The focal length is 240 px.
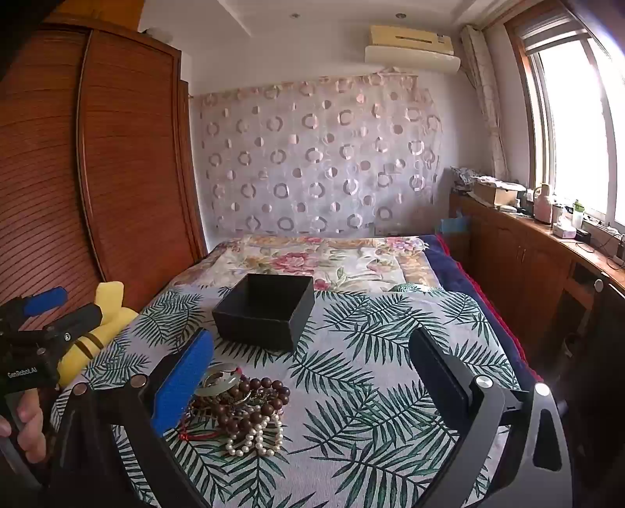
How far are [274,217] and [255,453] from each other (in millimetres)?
2195

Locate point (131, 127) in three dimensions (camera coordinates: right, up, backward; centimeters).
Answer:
(-86.0, 65.0, -76.9)

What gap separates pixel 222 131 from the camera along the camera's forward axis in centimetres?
195.8

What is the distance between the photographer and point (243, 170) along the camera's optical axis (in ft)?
6.92

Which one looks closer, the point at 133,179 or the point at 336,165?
the point at 133,179

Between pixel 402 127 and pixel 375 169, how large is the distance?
47.5 cm

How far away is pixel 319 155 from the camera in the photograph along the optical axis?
199.1 cm

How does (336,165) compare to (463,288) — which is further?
(336,165)

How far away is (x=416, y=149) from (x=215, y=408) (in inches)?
88.88

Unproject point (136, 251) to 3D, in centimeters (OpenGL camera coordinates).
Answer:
(-83.2, 5.4, -92.7)

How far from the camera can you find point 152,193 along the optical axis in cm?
101.2

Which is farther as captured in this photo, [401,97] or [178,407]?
[401,97]

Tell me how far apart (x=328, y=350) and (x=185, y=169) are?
4.668 ft

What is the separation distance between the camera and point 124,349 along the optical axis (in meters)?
0.32

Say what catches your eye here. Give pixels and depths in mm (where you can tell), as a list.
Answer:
- leaf-print cloth (371,391): 252 mm
- open black box (266,313)

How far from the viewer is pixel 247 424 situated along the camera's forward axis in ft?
0.65

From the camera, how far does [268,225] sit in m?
2.30

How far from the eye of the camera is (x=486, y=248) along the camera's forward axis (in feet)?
4.62
